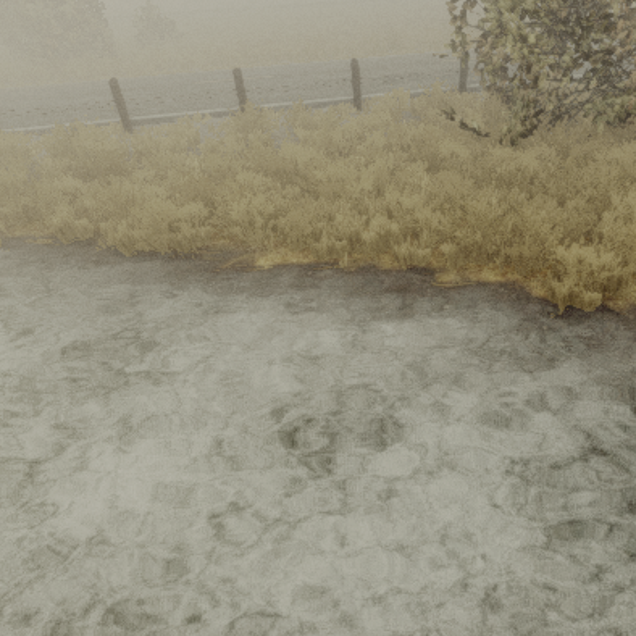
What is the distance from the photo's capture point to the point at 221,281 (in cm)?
628

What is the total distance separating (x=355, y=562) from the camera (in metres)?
3.07

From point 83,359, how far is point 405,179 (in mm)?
4804

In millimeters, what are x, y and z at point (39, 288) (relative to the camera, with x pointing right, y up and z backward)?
(-3274, 316, -6747)

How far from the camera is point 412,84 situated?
13752mm

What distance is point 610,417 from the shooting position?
3700mm

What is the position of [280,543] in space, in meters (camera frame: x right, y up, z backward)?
(-0.23, -1.47, -3.30)

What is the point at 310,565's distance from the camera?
3117mm

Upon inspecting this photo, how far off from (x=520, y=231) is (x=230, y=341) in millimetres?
3414

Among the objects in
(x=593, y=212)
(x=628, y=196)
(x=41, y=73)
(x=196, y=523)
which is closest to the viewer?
(x=196, y=523)

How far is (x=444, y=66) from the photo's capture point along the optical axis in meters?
15.4

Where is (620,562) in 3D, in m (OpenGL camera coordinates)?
(1.81, -1.46, -2.77)

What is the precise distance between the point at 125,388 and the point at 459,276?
356 centimetres

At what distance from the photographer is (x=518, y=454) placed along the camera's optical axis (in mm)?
3548

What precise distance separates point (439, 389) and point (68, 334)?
3.90 m

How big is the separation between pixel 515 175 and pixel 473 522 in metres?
5.41

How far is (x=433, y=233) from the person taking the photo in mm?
6151

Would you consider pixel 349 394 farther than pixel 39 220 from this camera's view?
No

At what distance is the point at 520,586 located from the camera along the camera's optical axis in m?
2.76

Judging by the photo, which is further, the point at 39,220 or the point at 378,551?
the point at 39,220

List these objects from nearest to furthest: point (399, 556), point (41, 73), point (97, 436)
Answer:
point (399, 556) → point (97, 436) → point (41, 73)

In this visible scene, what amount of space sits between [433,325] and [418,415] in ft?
4.16

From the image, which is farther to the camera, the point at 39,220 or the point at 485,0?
the point at 39,220
